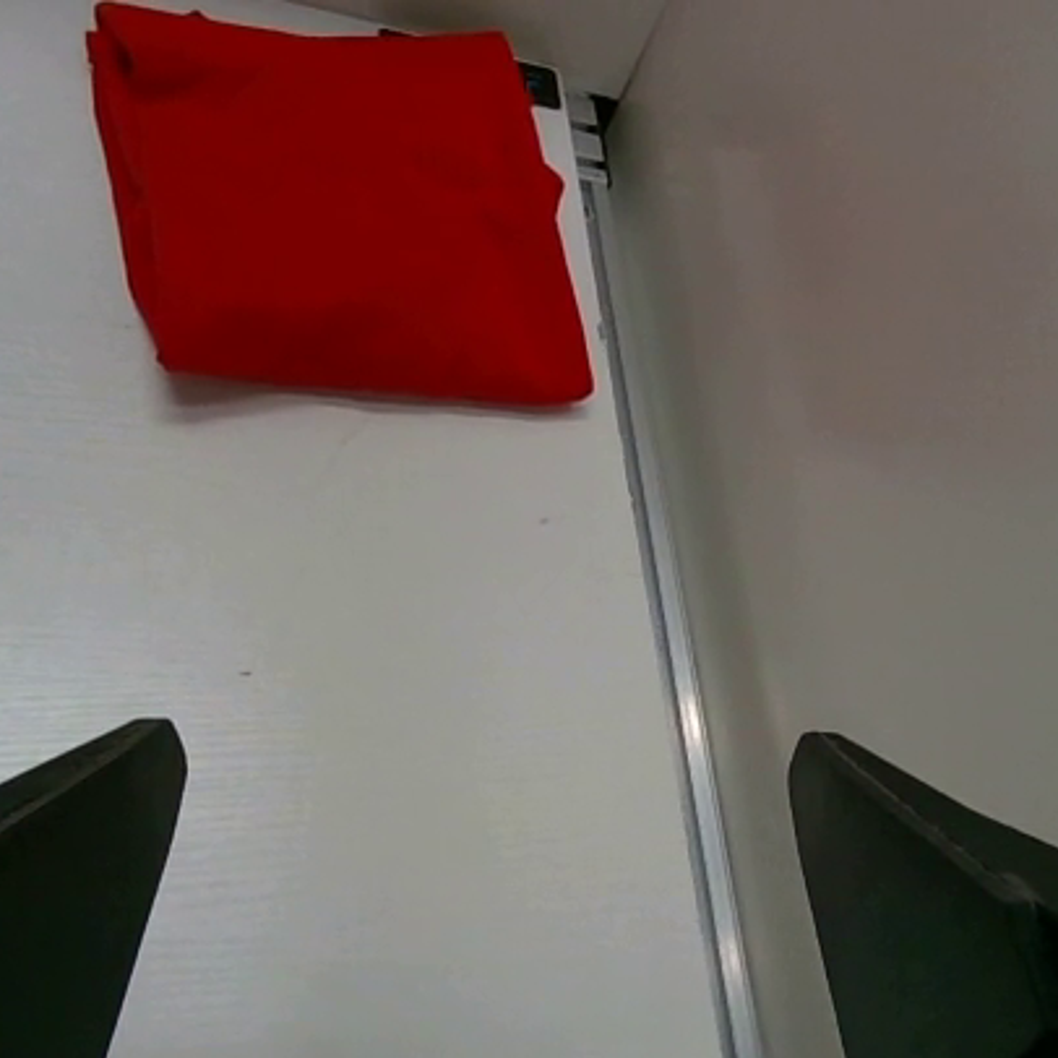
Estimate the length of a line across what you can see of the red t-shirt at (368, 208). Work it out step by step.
True size ≈ 21.7 cm
Endpoints: (114, 188), (558, 224)
Size in pixels = √((558 - 114)² + (224 - 188)²) = 445 px
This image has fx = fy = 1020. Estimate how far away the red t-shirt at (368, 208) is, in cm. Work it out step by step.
Distance = focal length × true size / size in pixels = 1020 × 21.7 / 445 = 49.7 cm
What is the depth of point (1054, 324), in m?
0.35
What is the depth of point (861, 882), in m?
0.12
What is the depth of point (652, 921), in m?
0.44
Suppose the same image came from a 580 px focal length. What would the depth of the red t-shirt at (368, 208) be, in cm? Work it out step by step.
Distance = focal length × true size / size in pixels = 580 × 21.7 / 445 = 28.3 cm
